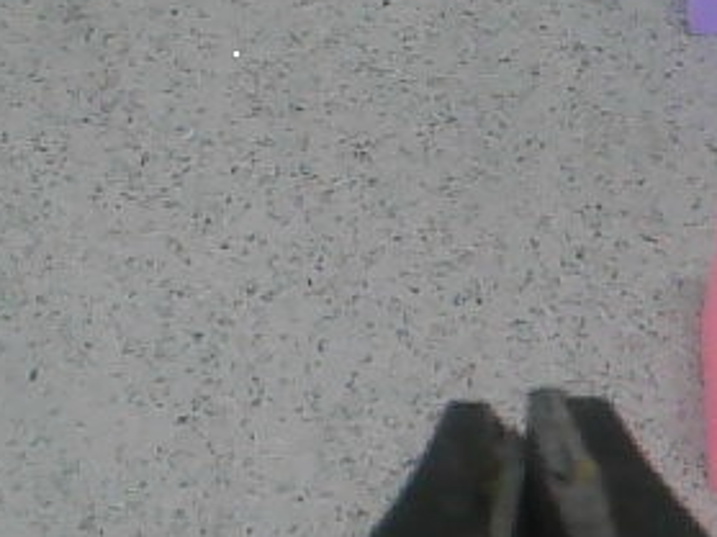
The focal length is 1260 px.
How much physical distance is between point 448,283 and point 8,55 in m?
0.197

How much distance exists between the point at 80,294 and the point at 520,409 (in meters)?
0.143

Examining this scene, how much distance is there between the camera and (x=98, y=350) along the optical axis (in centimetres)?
39.6

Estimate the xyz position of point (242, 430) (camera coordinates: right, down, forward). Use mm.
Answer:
(-33, 46, 374)

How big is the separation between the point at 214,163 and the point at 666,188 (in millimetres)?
156

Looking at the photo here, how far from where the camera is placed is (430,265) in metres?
0.407

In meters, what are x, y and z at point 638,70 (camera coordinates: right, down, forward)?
(0.104, -0.074, 0.459)

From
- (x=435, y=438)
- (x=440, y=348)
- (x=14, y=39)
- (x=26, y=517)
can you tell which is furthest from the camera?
(x=14, y=39)

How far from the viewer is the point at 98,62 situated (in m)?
0.480

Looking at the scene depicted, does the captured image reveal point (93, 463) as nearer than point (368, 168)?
Yes

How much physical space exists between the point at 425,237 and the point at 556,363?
65 millimetres

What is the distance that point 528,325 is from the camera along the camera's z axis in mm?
390

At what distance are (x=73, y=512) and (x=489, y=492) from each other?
28.0 centimetres

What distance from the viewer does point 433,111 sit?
1.485 ft

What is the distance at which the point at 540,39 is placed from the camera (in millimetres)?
474

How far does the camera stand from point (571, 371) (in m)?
0.377

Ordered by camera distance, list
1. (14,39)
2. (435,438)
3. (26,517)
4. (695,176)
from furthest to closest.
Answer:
(14,39)
(695,176)
(26,517)
(435,438)

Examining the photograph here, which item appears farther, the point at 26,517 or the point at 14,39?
the point at 14,39

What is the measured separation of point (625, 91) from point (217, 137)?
0.148m

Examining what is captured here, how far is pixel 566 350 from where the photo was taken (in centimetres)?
38.2

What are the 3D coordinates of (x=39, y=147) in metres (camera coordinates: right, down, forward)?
(-0.109, -0.042, 0.454)

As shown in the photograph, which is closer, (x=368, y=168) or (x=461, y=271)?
(x=461, y=271)

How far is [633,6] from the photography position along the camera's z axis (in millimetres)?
483
